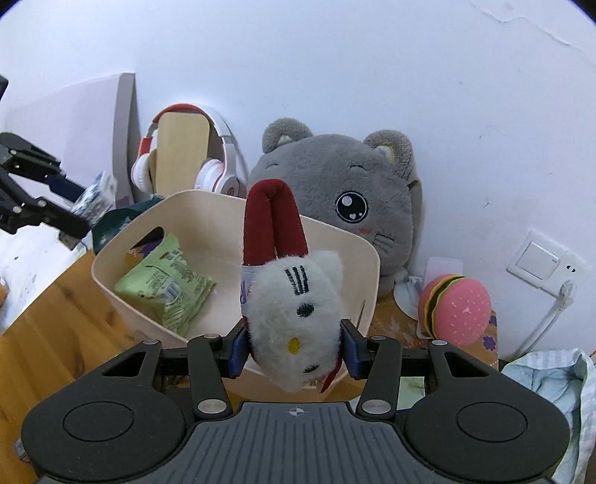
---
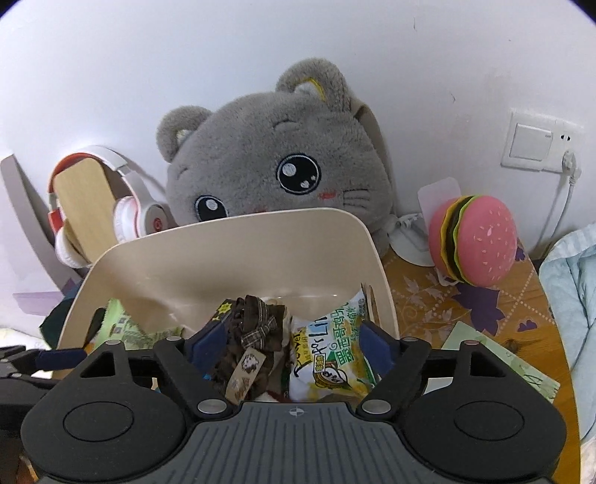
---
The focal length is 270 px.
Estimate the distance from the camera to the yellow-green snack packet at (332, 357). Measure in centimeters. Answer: ~20.5 centimeters
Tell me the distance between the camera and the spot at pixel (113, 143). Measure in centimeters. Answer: ~29.5 centimeters
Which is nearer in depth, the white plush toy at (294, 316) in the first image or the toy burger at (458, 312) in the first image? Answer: The white plush toy
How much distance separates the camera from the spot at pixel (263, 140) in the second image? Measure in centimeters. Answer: ~24.6 centimeters
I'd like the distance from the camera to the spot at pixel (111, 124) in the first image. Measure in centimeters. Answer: ~44.1 centimeters
